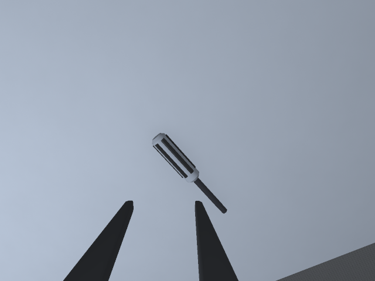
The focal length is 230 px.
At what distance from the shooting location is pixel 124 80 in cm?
22.4

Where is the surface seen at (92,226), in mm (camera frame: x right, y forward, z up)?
(-119, 283, -108)

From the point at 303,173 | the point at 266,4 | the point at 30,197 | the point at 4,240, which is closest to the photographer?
the point at 266,4

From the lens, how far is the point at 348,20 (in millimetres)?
201

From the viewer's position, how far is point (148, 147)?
247 millimetres

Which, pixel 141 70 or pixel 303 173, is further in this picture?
pixel 303 173

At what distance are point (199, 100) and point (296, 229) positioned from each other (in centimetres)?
19.7

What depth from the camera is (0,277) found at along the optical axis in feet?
1.040

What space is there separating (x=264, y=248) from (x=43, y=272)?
300 millimetres

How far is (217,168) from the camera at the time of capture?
0.252m

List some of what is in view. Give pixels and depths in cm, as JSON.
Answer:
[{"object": "screwdriver", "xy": [183, 165], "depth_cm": 23.3}]

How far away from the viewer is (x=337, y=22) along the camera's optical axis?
0.663 ft

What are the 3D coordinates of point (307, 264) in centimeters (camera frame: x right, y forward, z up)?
(15.5, 29.1, -16.0)

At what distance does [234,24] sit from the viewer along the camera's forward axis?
20.5 centimetres

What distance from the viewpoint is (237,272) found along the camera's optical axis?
0.982 ft

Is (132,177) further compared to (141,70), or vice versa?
(132,177)

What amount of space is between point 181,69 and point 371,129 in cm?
20.3

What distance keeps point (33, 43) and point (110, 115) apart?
0.097 meters
